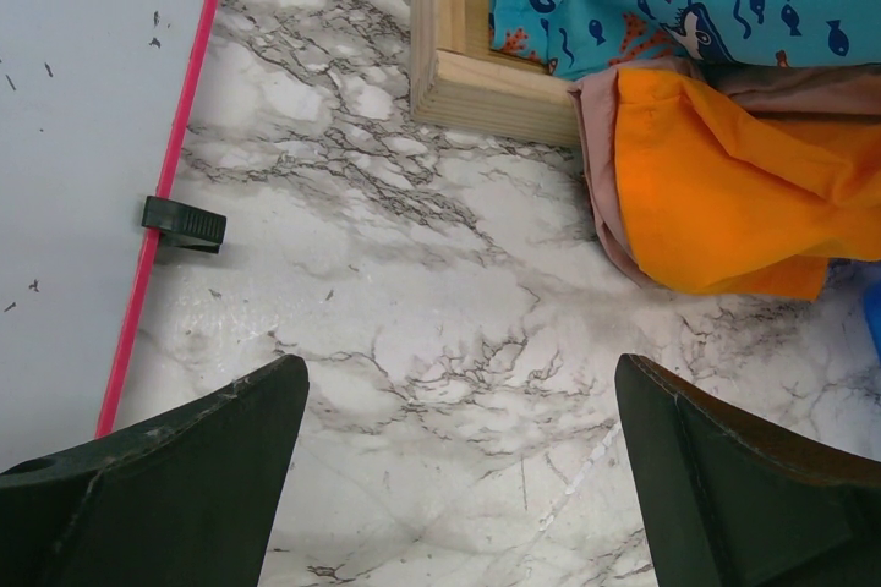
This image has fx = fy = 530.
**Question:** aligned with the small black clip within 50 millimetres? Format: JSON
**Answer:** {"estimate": false}

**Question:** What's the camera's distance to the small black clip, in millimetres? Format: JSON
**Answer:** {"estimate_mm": 220}

